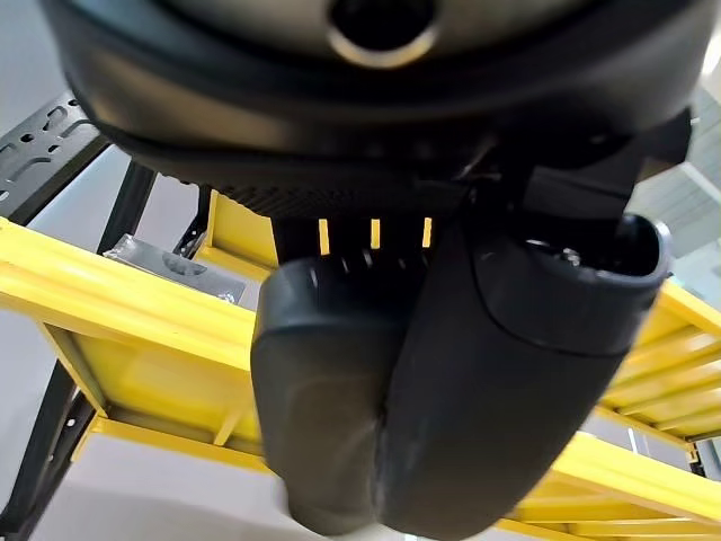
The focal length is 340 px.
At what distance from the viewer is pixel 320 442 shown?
0.105m

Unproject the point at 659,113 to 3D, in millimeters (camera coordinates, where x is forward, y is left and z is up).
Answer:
(47, -39, 23)

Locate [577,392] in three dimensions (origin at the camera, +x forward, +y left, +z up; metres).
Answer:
(0.062, -0.036, -0.020)

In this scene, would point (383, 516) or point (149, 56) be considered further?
point (383, 516)

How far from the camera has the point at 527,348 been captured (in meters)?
0.058

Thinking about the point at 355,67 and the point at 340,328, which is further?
the point at 340,328

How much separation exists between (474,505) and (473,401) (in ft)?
0.123

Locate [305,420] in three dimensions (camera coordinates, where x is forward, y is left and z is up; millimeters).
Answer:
(98, 21, -40)

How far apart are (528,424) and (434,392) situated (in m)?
0.019

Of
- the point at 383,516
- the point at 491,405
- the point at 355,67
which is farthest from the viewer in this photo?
the point at 383,516

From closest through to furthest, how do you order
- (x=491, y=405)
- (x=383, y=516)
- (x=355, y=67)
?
(x=355, y=67) < (x=491, y=405) < (x=383, y=516)

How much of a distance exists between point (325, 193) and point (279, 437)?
80mm

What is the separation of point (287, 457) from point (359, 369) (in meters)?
0.053

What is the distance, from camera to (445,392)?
0.068 meters

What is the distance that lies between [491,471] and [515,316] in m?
0.043

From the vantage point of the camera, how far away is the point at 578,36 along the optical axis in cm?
3.8

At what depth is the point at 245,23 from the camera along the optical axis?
4.0 centimetres

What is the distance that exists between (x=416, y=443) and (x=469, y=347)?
31 millimetres

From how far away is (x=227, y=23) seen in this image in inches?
1.58

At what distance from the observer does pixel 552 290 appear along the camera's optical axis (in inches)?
2.05

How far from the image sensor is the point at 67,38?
4.3 centimetres

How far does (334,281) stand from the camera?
3.48 inches
